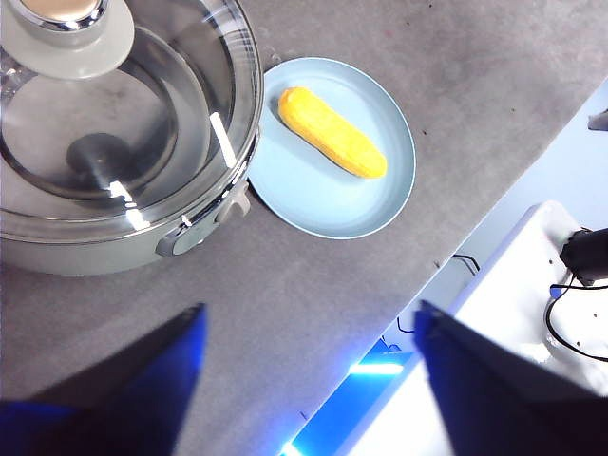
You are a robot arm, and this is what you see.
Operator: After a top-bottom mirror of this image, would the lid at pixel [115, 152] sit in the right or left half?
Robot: left
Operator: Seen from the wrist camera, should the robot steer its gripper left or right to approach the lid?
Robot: left
